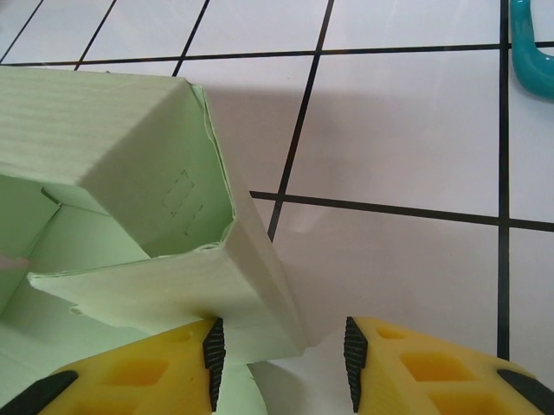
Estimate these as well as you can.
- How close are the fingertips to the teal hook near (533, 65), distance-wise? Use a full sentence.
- Measured from the fingertips, the teal hook near (533, 65) is 0.171 m away.
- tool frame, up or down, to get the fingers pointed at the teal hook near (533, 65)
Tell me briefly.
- Move up.
